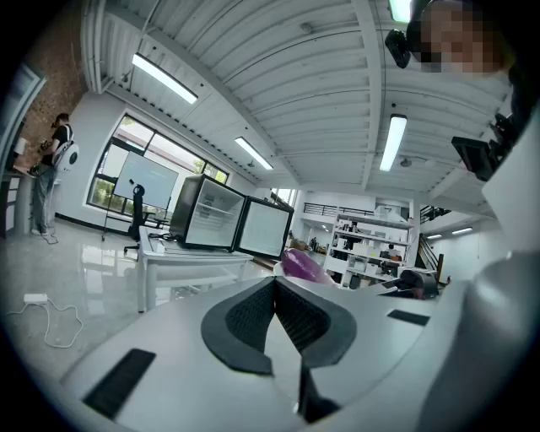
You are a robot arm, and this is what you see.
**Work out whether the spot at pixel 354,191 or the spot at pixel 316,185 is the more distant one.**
spot at pixel 316,185

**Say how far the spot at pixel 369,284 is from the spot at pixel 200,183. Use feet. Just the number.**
11.6

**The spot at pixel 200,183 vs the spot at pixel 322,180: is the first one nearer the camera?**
yep

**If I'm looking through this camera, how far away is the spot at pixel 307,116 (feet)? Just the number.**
5.8

